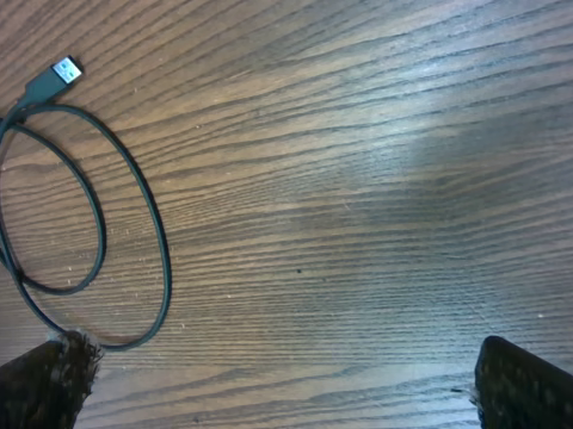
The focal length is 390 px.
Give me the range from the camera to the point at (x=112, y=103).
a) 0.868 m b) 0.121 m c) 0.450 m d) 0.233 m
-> d)
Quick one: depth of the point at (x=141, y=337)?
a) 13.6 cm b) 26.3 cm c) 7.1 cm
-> b)
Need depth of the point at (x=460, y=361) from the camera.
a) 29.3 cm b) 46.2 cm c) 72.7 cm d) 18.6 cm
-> d)
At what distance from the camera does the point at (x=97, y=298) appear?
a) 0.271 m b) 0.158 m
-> a)
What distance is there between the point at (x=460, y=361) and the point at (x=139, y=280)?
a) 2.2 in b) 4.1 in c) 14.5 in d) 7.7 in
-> d)
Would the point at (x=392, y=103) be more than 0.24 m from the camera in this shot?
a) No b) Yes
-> a)
